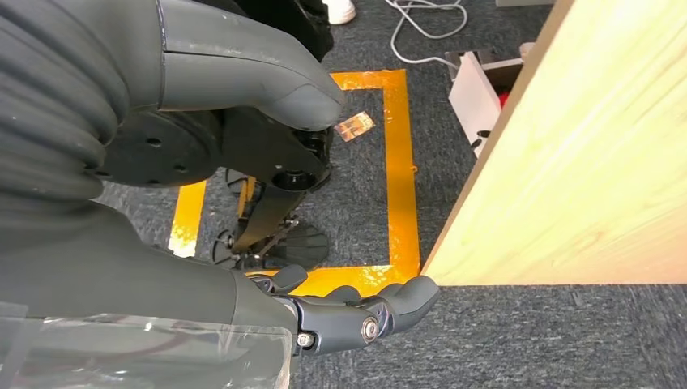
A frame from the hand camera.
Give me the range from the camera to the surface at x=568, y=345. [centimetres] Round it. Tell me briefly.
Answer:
I'd say 65 centimeters.
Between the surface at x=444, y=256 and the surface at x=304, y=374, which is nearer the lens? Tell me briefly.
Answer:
The closer one is the surface at x=444, y=256.
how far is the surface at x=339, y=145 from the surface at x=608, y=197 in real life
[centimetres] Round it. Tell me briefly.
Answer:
It's about 61 centimeters.
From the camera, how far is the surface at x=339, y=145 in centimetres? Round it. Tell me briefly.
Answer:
87 centimeters, roughly.
